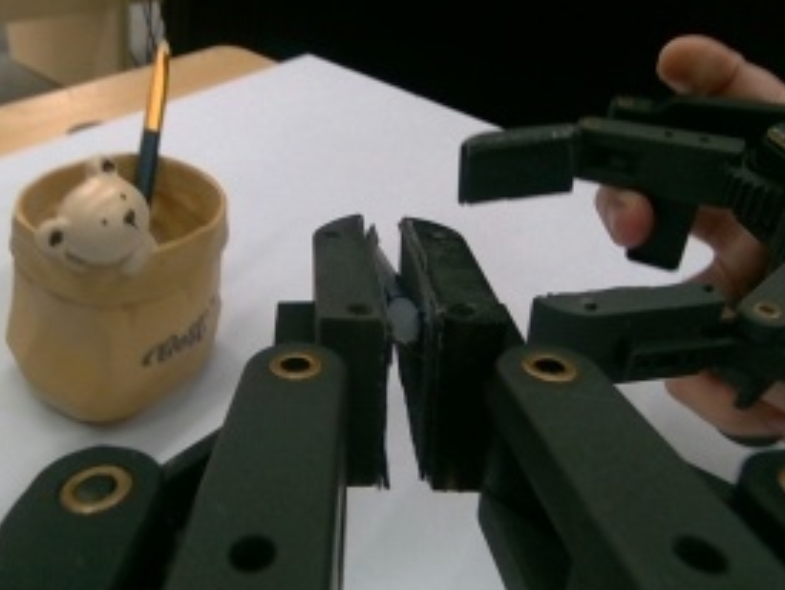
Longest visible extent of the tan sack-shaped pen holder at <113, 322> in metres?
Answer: 0.103 m
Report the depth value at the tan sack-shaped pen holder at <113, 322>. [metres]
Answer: 0.212 m
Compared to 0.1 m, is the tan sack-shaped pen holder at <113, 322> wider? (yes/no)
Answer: no
